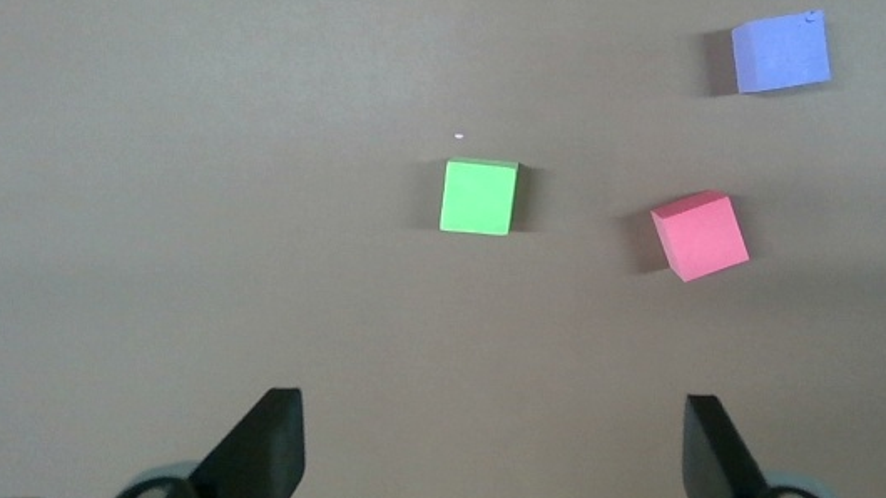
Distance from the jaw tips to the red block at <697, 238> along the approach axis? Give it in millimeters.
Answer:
397 millimeters.
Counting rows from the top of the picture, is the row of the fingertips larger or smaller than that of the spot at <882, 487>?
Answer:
Smaller.
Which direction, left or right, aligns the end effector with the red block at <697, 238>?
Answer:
Right.
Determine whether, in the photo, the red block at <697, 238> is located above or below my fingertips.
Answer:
Above.
